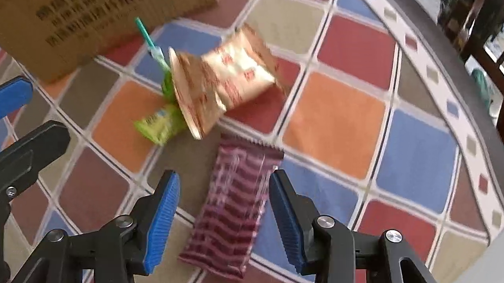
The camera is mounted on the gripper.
Q1. Could you tell me whether the maroon striped foil wrapper would fit into a gap 26mm wide? Answer yes or no.
A1. No.

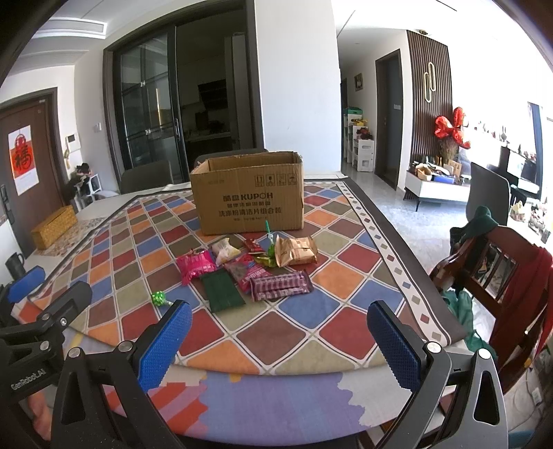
Q2. Could you tell me whether the cardboard box would fit into a gap 400mm wide? Answer yes or no.
A2. Yes.

